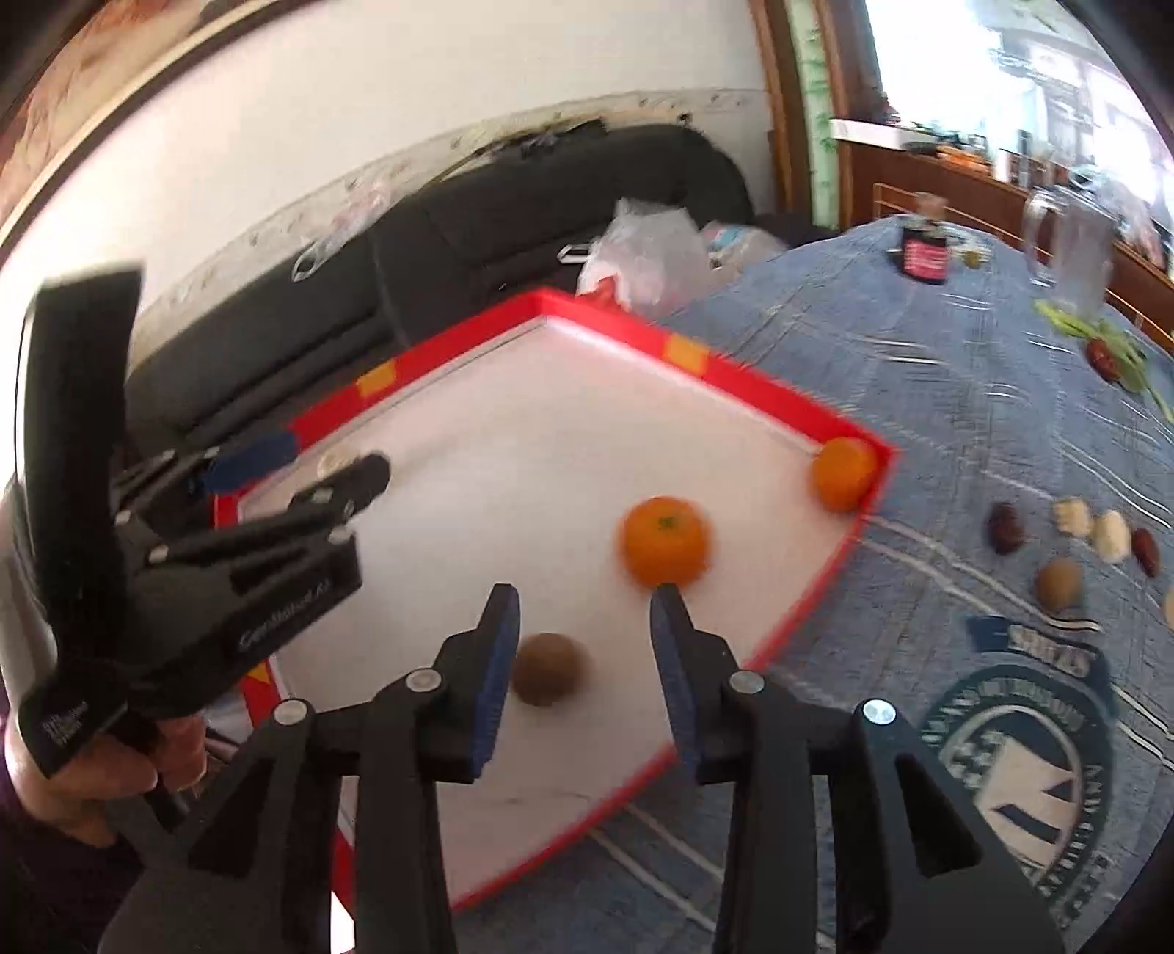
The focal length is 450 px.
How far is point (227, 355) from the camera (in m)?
0.768
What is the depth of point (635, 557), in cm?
15.3
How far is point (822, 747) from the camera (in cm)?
6.2
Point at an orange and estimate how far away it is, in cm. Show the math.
Pixel: (662, 541)
Opposite edges: (618, 542), (709, 542)
Size in pixels = 709 − 618 = 91 px
True size ≈ 3.2 cm
Distance = focal length × true size / size in pixels = 450 × 3.2 / 91 = 15.8 cm
